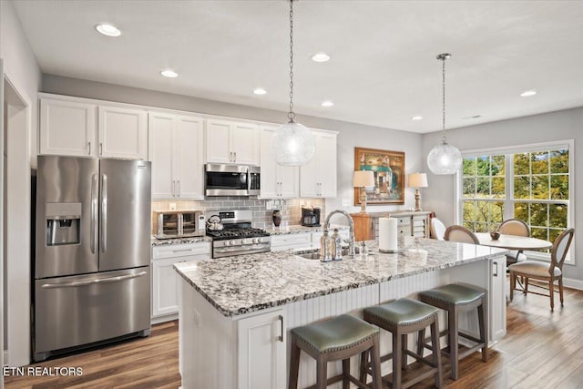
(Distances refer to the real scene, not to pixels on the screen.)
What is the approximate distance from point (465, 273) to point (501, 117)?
3.72 metres

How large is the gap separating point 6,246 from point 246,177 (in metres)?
2.48

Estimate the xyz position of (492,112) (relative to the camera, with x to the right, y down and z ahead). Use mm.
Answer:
(3104, -1267, 5051)

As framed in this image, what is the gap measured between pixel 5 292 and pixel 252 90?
3.06 m

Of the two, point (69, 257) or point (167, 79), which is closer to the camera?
point (69, 257)

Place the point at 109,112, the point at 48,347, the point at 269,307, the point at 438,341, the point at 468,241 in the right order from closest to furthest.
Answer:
the point at 269,307, the point at 438,341, the point at 48,347, the point at 109,112, the point at 468,241

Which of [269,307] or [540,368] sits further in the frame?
[540,368]

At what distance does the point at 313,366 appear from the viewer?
2.10 m

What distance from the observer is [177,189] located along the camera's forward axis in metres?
3.88

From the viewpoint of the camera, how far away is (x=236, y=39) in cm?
266

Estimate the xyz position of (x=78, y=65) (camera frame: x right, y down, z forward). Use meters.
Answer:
(-2.07, -1.26, 3.18)

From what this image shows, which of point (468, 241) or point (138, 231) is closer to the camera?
point (138, 231)

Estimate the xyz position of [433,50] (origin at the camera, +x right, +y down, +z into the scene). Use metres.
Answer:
(1.24, -1.26, 2.85)

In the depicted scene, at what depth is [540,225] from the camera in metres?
5.27

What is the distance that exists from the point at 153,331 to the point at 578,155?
6.12 m

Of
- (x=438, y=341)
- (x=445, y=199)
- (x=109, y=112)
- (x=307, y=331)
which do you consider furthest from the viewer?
(x=445, y=199)

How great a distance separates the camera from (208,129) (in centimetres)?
406

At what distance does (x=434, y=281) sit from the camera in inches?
112

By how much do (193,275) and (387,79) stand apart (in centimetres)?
289

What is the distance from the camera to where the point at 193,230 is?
3879 millimetres

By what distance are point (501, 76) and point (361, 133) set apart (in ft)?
8.71

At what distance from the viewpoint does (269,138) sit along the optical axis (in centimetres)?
457

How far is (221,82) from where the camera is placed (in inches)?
144
